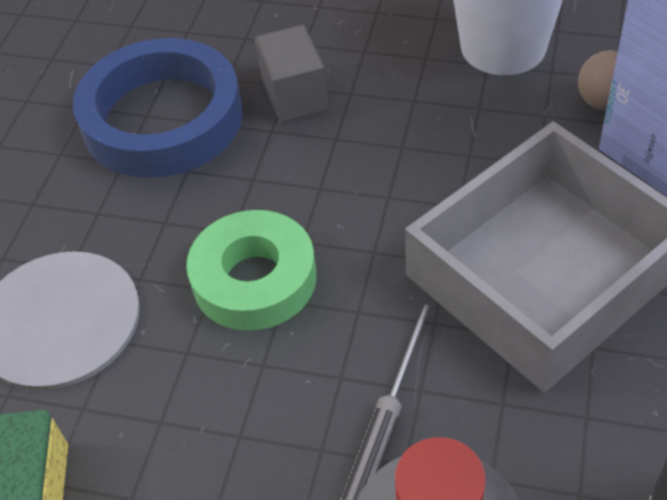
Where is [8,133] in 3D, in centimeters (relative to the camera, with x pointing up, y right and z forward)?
(7.5, -21.0, 65.2)

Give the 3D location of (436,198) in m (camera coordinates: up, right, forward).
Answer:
(0.031, 0.061, 0.591)

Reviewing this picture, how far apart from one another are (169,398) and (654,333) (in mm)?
258

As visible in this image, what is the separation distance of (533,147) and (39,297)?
0.951 ft

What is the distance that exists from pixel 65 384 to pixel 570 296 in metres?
0.274

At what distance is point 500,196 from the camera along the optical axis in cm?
56.6

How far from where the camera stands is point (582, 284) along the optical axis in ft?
1.775

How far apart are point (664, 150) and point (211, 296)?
0.877ft

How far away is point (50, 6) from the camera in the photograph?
732mm

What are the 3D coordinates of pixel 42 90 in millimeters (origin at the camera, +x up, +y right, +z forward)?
(107, -195, 675)

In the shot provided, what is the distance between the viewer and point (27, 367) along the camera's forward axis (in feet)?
1.748

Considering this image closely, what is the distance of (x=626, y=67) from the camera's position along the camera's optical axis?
546mm

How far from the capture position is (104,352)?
0.535 m

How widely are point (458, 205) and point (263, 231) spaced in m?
0.110

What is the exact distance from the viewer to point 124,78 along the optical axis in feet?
2.163

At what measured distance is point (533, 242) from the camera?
0.561 metres

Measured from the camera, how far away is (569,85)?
643 millimetres
